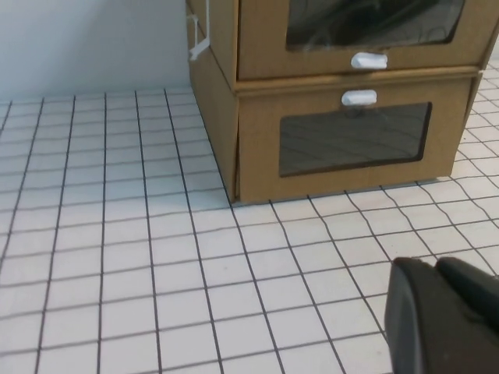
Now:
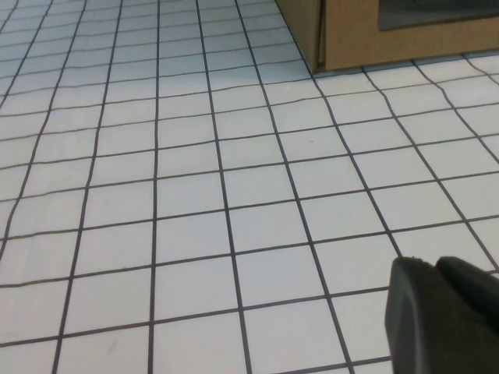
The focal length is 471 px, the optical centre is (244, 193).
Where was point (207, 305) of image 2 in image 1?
out of view
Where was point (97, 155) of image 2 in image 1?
[52, 279]
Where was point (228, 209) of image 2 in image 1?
[158, 330]
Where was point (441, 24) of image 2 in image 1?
[326, 172]
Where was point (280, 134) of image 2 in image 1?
[202, 260]
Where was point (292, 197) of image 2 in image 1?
[208, 319]
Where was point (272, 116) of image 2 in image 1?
[197, 243]
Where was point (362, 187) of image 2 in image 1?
[261, 310]
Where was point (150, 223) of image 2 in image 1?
[96, 344]
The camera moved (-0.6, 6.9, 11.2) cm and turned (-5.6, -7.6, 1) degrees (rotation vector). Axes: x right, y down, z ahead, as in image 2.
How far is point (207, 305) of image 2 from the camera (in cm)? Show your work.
In image 1: out of view, so can't triangulate
Depth by eye ≈ 25.8 cm
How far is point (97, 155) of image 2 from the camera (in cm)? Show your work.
In image 1: (52, 279)
Lens distortion: small
Without the rotation = (52, 279) rotated by (5.6, 7.6, -1) degrees = (125, 232)
Parallax in y = 232 - 155 = 77 px
Pixels from centre = 232 - 193 = 39 px
Depth = (focal length · move down - pixels from centre · move ahead) / parallax = (471 · 6.9 - 39 · 11.2) / 77 = (3249.9 - 436.8) / 77 = 2813.1 / 77 = 36.5 cm
